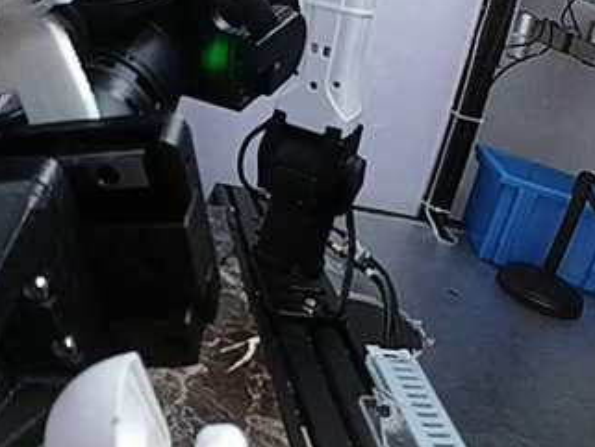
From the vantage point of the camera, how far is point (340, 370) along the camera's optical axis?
1.508 ft

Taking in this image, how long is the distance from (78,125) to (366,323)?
42.5cm

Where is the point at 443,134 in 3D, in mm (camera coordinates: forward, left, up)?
(815, -192, 116)

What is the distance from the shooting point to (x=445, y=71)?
78.2 centimetres

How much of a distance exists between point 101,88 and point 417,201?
704mm

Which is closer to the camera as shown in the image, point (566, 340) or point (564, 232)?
point (566, 340)

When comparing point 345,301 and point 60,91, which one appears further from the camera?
point 345,301

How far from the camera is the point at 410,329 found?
54.8 centimetres

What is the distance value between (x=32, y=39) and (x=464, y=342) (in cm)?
49.6

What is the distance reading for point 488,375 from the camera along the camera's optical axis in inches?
20.01

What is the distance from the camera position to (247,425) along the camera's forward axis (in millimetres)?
375

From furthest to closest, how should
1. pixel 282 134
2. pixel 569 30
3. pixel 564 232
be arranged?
pixel 569 30 → pixel 564 232 → pixel 282 134

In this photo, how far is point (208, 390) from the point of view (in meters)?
0.398

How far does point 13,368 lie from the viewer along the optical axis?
142 mm

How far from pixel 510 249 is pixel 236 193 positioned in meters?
0.342

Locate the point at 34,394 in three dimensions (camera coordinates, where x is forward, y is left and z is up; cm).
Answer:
(14.2, 6.4, -4.1)

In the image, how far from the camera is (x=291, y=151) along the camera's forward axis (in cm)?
51.6

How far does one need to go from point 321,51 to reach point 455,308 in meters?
0.291

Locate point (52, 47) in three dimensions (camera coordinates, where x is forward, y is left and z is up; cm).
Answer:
(13.3, 5.5, 4.1)

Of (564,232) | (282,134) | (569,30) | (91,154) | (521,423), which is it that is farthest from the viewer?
(569,30)

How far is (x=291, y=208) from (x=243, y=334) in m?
0.127

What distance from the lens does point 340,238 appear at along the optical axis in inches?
26.38

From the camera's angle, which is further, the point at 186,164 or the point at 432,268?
the point at 432,268
